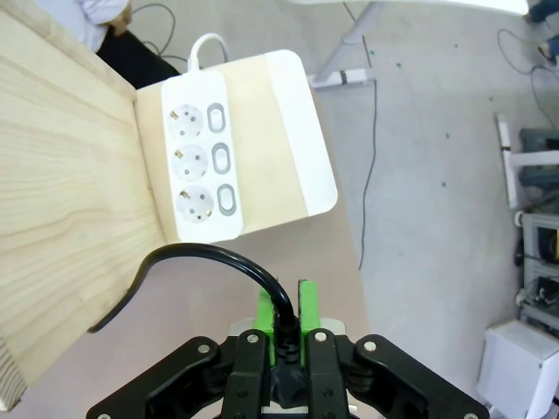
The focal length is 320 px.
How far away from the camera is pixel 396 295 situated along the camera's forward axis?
1.41 metres

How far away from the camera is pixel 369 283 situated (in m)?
1.39

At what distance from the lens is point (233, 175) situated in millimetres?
314

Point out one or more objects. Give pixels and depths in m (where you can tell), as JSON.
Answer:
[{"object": "power strip", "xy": [202, 161], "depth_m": 0.309}, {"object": "cable", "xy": [202, 250]}]

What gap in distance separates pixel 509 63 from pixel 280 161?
1.96 m

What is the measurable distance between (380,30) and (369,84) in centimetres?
31.5

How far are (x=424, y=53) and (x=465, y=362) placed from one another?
1729 mm

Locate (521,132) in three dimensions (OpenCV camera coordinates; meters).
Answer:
(1.428, -0.499, 1.434)

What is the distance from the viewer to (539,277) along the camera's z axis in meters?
1.31

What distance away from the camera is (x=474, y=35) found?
4.480 feet

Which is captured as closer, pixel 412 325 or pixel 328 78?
pixel 328 78

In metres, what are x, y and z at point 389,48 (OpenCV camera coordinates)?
(0.525, -0.809, 1.313)

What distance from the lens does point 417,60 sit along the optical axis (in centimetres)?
133.3

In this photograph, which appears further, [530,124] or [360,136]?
[530,124]

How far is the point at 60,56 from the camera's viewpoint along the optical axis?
163mm

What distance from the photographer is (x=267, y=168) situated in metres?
0.35

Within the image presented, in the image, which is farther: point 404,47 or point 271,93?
point 404,47

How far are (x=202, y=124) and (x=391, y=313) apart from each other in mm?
1386
